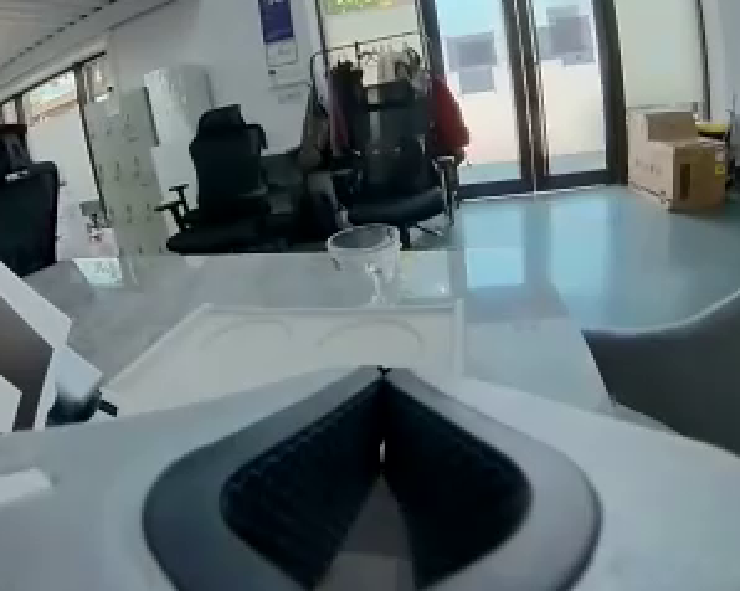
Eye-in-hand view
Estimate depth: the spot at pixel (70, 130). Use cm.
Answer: 359.7 centimetres
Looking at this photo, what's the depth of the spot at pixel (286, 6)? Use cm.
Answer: 241.9 centimetres
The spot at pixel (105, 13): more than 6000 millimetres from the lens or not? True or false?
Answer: false
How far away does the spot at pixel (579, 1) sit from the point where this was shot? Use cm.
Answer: 211.4 centimetres
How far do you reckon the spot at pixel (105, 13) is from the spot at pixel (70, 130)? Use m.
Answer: 1.625 metres
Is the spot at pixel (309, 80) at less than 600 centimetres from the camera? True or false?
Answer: true
